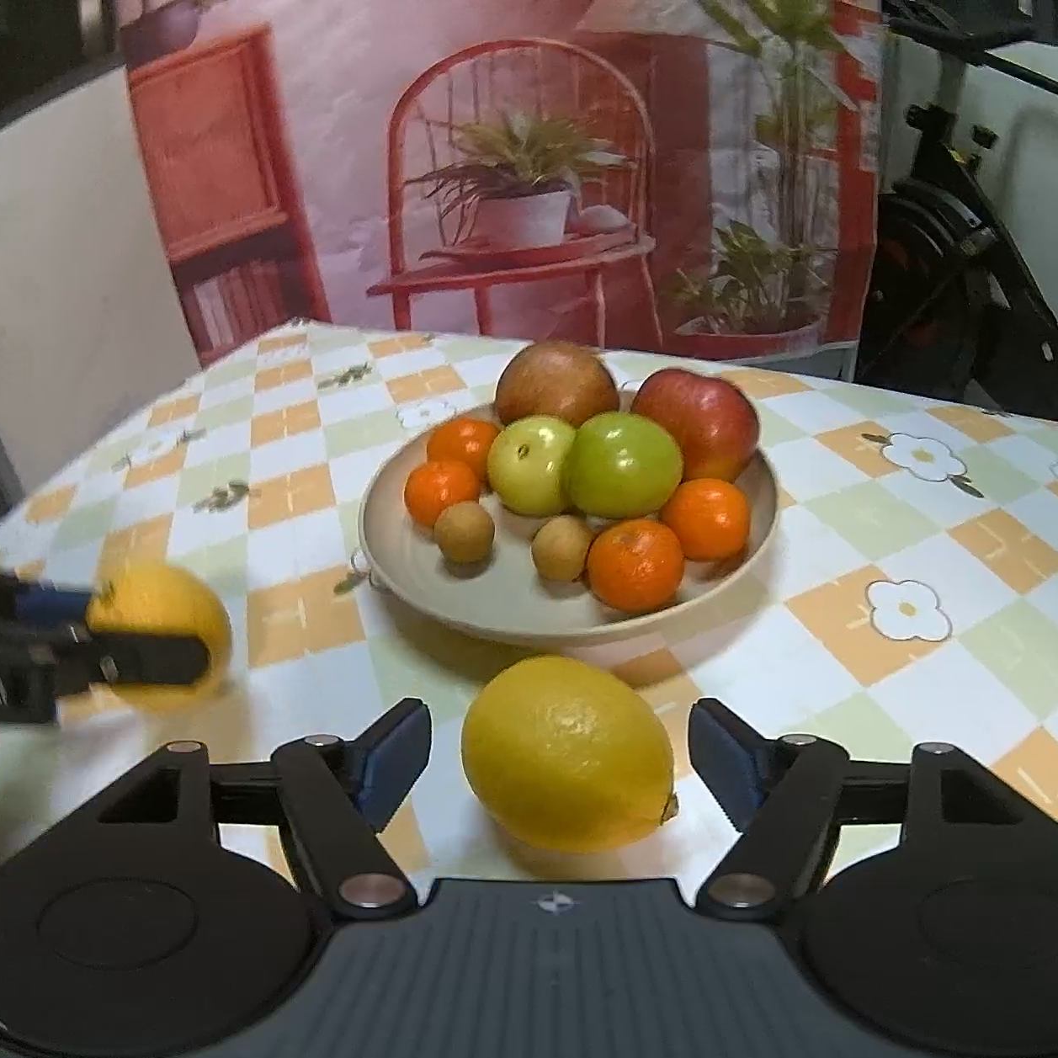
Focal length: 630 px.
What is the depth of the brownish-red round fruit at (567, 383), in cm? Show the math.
Physical size ≈ 6.2 cm
Endpoints: (498, 381), (616, 386)
Apparent size = √((616 − 498)² + (386 − 381)²) = 118 px
Depth = focal length × physical size / apparent size = 630 × 6.2 / 118 = 33.1 cm
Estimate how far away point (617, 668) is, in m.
0.236
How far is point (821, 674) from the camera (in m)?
0.222
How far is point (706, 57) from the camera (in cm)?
74.2
